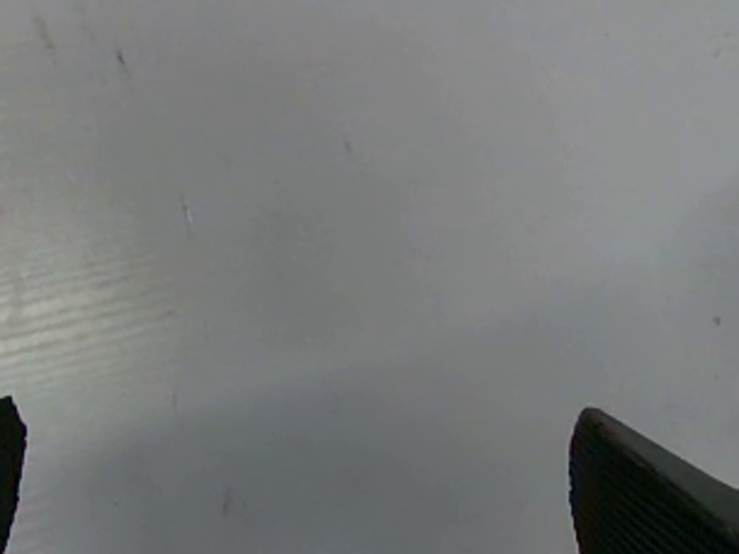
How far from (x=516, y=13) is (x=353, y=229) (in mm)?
109

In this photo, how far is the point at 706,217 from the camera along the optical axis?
388 millimetres

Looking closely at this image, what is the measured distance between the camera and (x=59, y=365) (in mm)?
318

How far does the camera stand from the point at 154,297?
1.078ft

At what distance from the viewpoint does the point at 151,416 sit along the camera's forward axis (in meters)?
0.324

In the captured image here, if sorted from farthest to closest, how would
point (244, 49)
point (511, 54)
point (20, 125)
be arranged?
point (511, 54) > point (244, 49) > point (20, 125)

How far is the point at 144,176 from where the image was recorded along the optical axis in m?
0.332

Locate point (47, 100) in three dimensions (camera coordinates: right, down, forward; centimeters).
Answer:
(-11.2, -6.1, 32.6)

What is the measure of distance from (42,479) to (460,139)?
19.4 cm

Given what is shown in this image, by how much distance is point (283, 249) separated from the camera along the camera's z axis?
13.47 inches

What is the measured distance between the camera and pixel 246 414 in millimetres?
333

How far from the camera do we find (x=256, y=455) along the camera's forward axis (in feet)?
1.090

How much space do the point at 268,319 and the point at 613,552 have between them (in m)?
0.224

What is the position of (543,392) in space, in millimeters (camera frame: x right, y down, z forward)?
(65, 44, 362)

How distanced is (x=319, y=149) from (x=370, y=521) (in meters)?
0.136

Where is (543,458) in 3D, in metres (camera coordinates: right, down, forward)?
(0.065, 0.068, 0.360)

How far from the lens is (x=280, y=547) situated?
33.1cm

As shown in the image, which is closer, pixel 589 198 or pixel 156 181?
pixel 156 181

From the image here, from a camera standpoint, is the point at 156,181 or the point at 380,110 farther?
the point at 380,110

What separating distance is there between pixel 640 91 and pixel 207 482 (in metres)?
0.227

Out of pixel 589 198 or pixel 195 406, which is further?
pixel 589 198

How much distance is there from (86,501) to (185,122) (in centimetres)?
13.6

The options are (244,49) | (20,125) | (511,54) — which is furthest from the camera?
(511,54)
